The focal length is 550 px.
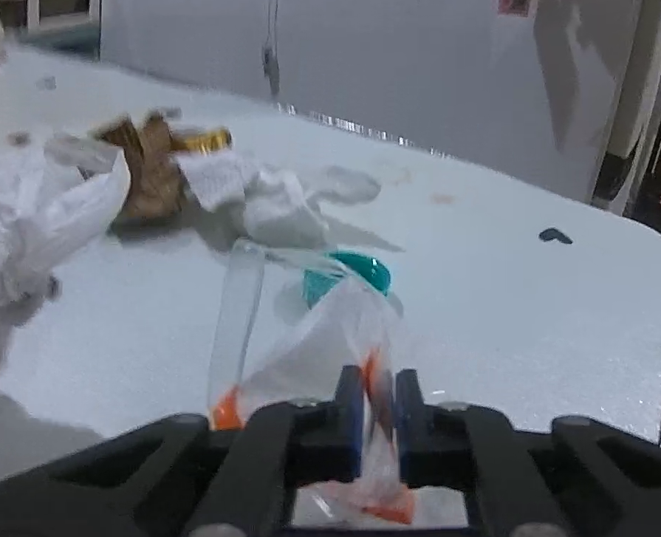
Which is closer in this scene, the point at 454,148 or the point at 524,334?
the point at 524,334

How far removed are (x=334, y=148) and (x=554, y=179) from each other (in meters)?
0.407

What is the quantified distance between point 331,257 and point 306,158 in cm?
19.3

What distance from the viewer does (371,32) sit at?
82.1cm

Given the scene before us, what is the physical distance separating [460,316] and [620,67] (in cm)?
54.2

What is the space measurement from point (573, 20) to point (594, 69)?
75mm

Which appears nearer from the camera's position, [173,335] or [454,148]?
[173,335]

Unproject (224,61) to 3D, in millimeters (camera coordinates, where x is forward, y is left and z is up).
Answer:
(1012, 215, 401)

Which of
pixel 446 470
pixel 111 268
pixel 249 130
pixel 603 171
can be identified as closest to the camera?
pixel 446 470

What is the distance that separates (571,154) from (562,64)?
133 millimetres

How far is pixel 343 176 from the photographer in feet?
1.199

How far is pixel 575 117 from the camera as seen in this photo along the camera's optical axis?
705mm

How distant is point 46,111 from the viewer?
58.3 cm

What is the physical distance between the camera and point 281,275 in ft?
1.118

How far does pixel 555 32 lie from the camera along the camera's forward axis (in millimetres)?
665

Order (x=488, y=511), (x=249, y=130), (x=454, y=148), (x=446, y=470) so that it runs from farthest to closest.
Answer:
(x=454, y=148) → (x=249, y=130) → (x=446, y=470) → (x=488, y=511)

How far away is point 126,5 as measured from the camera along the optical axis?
110.0cm

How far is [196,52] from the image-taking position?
3.424 ft

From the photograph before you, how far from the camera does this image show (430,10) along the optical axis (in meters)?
0.751

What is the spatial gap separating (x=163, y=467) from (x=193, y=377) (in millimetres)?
195

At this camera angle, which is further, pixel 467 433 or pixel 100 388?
pixel 100 388

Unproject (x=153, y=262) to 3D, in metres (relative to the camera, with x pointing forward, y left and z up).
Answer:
(0.341, 0.114, 0.003)

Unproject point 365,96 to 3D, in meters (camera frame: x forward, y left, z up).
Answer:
(0.878, -0.056, 0.284)
